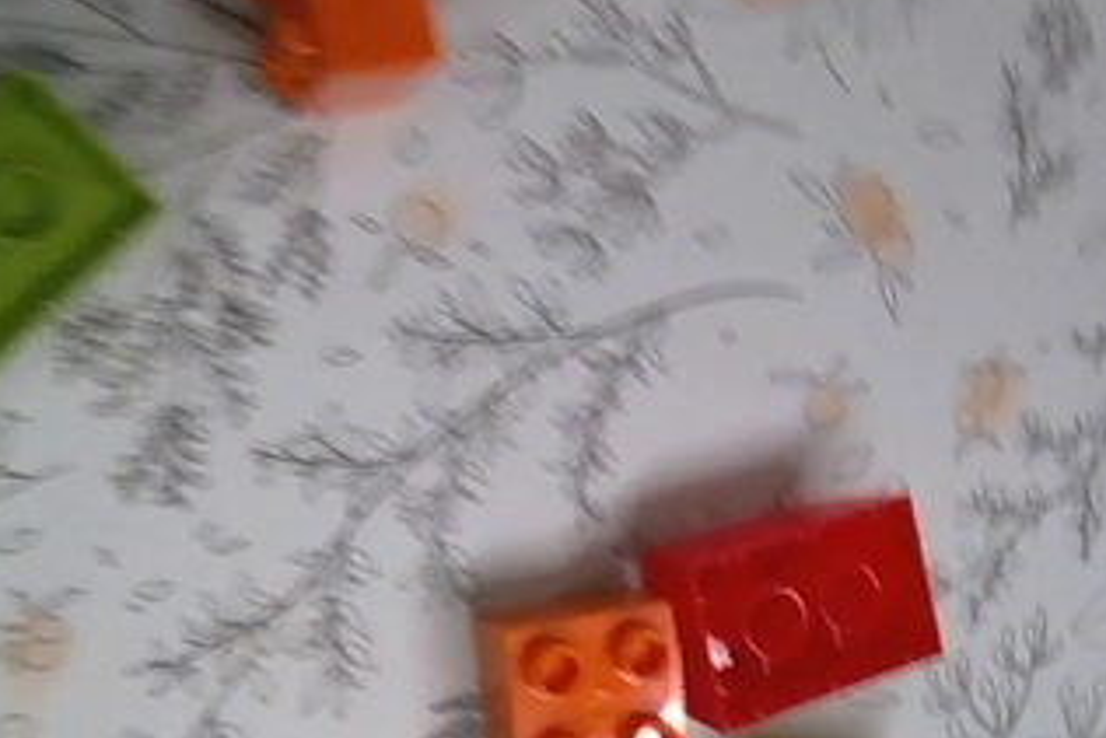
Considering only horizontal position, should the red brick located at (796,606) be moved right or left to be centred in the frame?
Left

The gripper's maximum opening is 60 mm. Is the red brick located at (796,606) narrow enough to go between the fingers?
Yes

